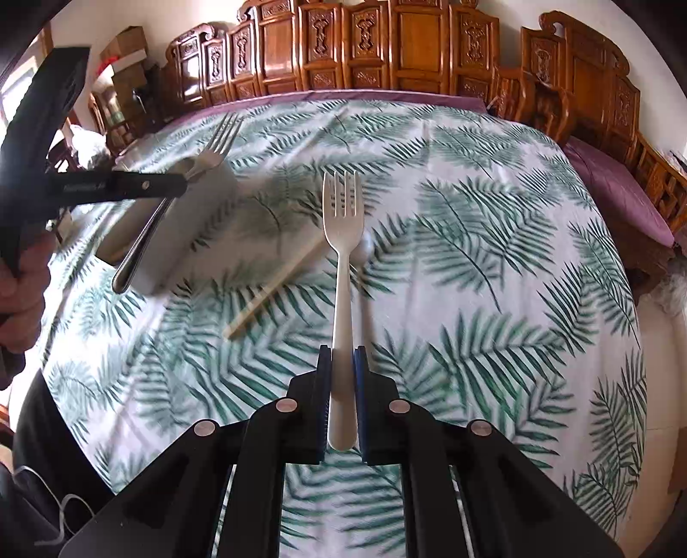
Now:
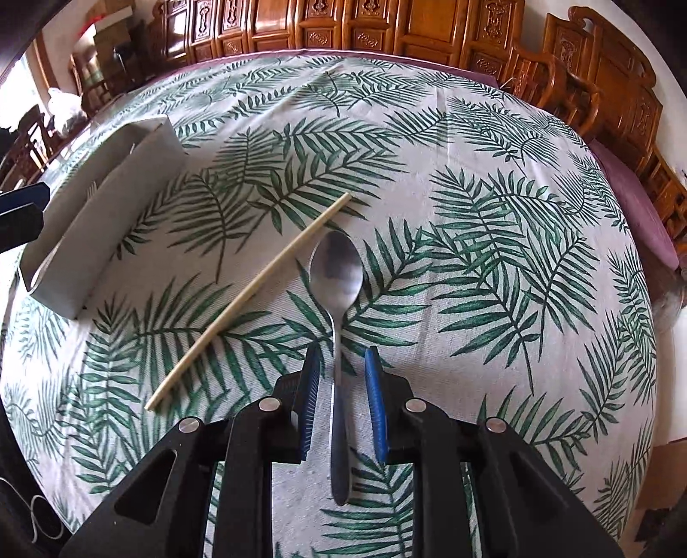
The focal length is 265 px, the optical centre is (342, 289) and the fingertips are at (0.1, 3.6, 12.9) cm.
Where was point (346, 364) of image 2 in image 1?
[364, 292]
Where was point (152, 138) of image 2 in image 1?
[217, 168]
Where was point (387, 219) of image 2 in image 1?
[386, 214]
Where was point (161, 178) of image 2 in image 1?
[221, 198]
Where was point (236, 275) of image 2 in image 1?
[292, 252]
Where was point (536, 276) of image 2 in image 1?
[495, 240]
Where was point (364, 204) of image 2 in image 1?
[371, 207]
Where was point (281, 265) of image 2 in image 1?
[321, 244]
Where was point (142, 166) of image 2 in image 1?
[210, 187]
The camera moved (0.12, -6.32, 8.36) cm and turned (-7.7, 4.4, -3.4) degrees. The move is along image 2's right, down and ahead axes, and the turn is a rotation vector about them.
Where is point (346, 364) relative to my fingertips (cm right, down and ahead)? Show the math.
In image 1: (364, 292)
Lens distortion: small
With the camera's turn undone = (364, 292) rotated by (7.7, -4.4, 3.4) degrees = (345, 257)
Parallax in y = 257 − 364 = -107 px
Pixels from centre = 257 − 289 = -32 px
Depth = (focal length × move down − pixels from centre × move ahead) ÷ parallax = (265 × (-6.32) − (-32) × 8.36) ÷ (-107) = (-1674.8 − (-267.52)) ÷ (-107) = -1407.28 ÷ (-107) = 13.2 cm
Right of the camera = (x − centre x) × depth ÷ focal length = (346 − 342) × 13.2 ÷ 265 = 0.2 cm
Down from the camera = (y − centre y) × depth ÷ focal length = (364 − 289) × 13.2 ÷ 265 = 3.7 cm
From the fingertips = (right, down, depth) − fingertips = (0.2, 3.7, 13.2) − (0.1, 3.6, 12.9) = (0.1, 0.1, 0.3) cm
Is that point where the fingertips would close? yes
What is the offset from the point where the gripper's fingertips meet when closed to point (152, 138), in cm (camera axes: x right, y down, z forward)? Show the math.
In image 1: (217, 168)
Lens distortion: too large to triangulate
Depth by eye ≈ 15.7 cm
Right of the camera ≈ -16.5 cm
Down from the camera ≈ -13.2 cm
From the fingertips = (right, down, depth) − fingertips = (-16.5, -13.2, 15.7) − (0.1, 3.6, 12.9) = (-16.6, -16.8, 2.8) cm
Is that point where the fingertips would close? no
